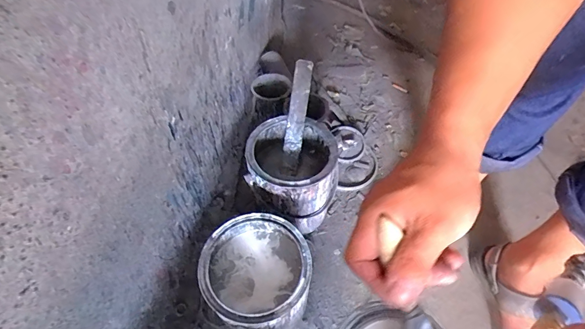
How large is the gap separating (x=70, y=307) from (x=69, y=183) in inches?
5.49

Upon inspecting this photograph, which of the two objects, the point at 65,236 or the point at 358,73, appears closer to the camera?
the point at 65,236

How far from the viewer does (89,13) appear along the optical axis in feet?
1.043

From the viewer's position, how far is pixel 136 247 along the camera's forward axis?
0.495m

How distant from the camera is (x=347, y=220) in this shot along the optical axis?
796 mm

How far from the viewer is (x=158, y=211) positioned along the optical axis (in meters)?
0.546

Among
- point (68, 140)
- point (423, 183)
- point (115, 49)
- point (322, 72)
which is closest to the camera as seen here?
point (423, 183)

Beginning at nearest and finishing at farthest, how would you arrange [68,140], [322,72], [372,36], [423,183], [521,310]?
[423,183]
[68,140]
[521,310]
[322,72]
[372,36]

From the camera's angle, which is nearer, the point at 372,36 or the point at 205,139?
the point at 205,139

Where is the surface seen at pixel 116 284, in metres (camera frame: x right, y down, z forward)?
(-0.225, 0.153, 0.460)

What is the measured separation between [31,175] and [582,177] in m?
0.685

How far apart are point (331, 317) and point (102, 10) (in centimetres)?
60.3

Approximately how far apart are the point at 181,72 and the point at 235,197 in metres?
0.385

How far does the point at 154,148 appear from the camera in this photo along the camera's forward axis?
0.494 m

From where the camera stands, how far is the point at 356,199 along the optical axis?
2.728 ft

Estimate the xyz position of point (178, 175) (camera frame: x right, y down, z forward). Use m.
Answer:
(-0.189, 0.019, 0.598)

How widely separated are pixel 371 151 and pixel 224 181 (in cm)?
37.2

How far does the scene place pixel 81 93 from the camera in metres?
0.329

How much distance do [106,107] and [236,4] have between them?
462 millimetres

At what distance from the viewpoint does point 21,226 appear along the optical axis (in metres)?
0.289

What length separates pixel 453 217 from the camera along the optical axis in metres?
0.230

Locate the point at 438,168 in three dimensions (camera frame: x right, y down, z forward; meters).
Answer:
(0.098, 0.003, 0.241)

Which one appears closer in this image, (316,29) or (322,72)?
(322,72)
